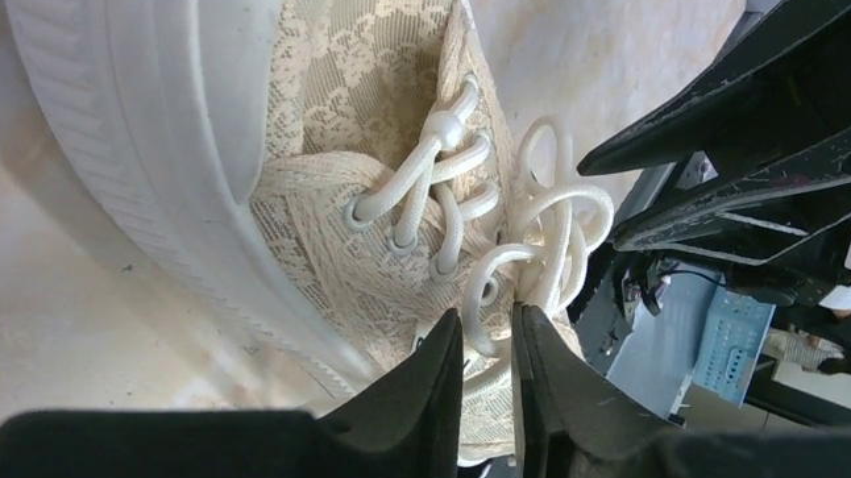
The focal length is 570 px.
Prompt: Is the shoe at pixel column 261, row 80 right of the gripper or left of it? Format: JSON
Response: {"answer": "left"}

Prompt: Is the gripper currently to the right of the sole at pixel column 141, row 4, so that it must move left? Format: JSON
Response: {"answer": true}

